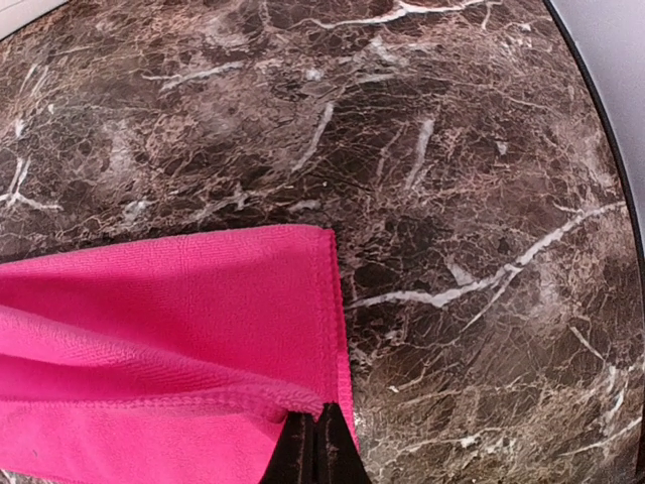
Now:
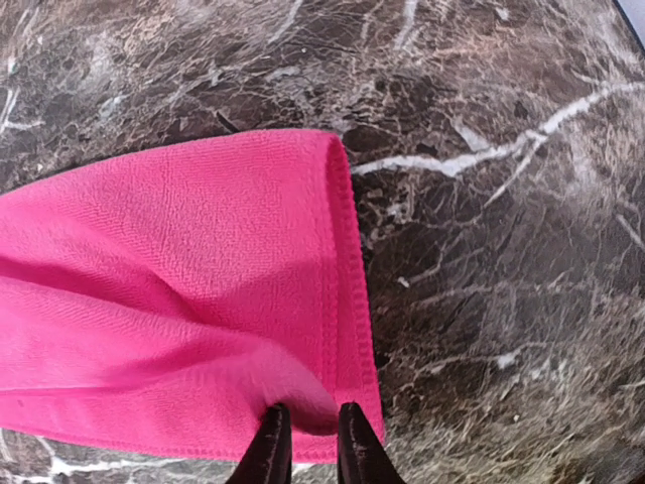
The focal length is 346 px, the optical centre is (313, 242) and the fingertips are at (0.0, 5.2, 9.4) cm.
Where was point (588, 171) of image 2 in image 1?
[551, 294]
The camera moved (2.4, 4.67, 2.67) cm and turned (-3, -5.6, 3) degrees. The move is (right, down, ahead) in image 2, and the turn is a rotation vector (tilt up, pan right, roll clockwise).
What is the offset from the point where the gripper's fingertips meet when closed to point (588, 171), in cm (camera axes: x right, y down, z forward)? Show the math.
In image 1: (551, 294)
Lens distortion: too large to triangulate
Depth ≈ 12.4 cm
Right of the camera ≈ 12.9 cm
Down from the camera ≈ -3.3 cm
From the fingertips = (right, down, depth) - fingertips = (12.9, -3.3, 12.4) - (0.0, 5.2, 9.4) = (12.9, -8.5, 3.0) cm
Would closing now pinch that exact spot? no
